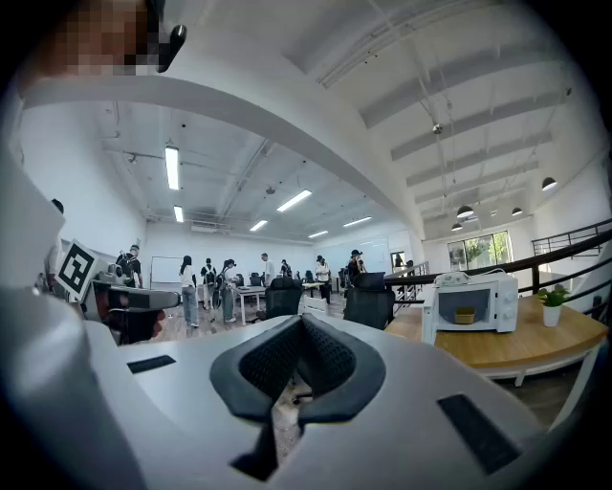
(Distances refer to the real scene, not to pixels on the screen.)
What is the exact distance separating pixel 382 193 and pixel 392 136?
1808mm

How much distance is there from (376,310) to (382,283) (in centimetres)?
22.0

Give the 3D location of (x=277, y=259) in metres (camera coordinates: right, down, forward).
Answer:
(-1.113, 0.747, 6.070)

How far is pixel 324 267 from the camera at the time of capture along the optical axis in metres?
4.50

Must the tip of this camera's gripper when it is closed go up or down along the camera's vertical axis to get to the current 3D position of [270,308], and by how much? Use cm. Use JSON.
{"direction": "down", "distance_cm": 83.0}

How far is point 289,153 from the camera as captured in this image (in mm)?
2845

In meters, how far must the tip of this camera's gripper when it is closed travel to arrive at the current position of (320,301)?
1.50

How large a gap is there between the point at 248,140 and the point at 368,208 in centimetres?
477.2

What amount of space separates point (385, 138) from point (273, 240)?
5.26 meters

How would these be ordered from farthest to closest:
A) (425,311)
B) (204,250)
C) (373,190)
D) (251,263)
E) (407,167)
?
(251,263) > (204,250) > (407,167) > (373,190) > (425,311)

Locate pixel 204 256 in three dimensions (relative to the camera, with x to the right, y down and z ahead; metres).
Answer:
(-3.728, 0.548, 4.770)

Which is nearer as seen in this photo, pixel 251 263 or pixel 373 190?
pixel 373 190

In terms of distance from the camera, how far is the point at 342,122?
4.977ft

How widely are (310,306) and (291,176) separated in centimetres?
323.2

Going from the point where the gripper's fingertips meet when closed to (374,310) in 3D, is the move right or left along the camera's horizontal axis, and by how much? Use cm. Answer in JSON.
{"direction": "right", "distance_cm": 57.2}

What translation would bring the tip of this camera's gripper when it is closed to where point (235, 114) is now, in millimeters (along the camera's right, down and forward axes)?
(-438, -889, 599)

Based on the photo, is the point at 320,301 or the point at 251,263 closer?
the point at 320,301

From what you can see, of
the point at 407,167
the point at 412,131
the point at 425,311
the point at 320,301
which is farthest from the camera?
the point at 407,167

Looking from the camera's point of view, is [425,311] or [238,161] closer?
[425,311]

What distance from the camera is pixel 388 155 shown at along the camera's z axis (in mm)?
2909

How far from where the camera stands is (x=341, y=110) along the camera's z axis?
1612mm

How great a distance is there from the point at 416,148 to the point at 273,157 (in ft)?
10.83

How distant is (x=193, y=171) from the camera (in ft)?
8.67

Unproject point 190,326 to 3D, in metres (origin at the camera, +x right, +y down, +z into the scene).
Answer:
(-2.457, 1.838, 2.395)

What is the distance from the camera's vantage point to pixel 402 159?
2955 mm

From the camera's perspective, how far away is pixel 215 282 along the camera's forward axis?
3.25 meters

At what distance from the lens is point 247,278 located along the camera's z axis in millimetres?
5507
